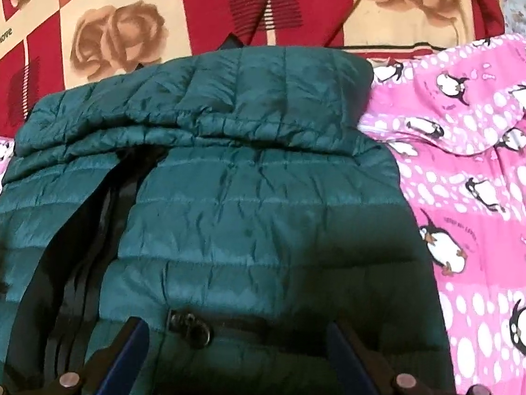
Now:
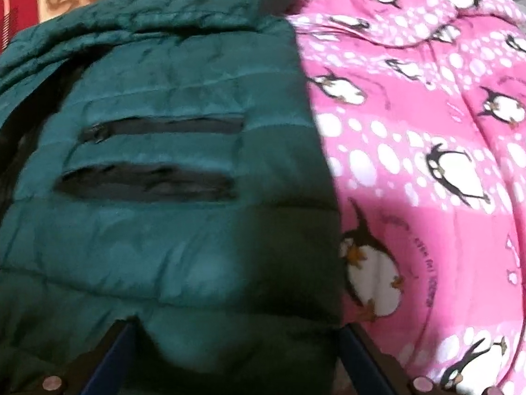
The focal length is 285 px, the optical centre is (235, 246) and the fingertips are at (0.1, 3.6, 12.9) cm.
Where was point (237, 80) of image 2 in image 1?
[365, 263]
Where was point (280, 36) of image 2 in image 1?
[384, 174]
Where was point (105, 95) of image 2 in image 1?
[186, 254]
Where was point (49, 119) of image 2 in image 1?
[107, 271]
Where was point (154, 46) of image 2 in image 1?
[229, 165]
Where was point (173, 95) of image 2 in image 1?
[289, 280]
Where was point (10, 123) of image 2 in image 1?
[49, 258]
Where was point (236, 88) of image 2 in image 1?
[367, 279]
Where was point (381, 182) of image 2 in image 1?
[478, 369]
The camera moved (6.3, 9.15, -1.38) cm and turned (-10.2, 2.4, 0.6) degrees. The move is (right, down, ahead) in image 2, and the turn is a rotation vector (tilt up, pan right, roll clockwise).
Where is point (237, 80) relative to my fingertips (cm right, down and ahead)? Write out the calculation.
Same point in image 1: (365, 263)
Lens distortion: too large to triangulate
Estimated depth ≈ 15.7 cm
Right of the camera ≈ 0.1 cm
Down from the camera ≈ -10.4 cm
From the fingertips = (right, down, depth) - fingertips = (0.1, -10.4, 15.7) - (0.1, 3.6, 12.9) = (0.0, -14.0, 2.8) cm
If I closed now, would that point be between the fingertips? no
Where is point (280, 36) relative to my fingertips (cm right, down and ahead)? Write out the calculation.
Same point in image 1: (384, 174)
Lens distortion: too large to triangulate
Estimated depth ≈ 18.9 cm
Right of the camera ≈ 3.8 cm
Down from the camera ≈ -17.6 cm
From the fingertips = (right, down, depth) - fingertips = (3.8, -17.6, 18.9) - (0.1, 3.6, 12.9) = (3.7, -21.2, 6.0) cm
If I closed now, would that point be between the fingertips? no
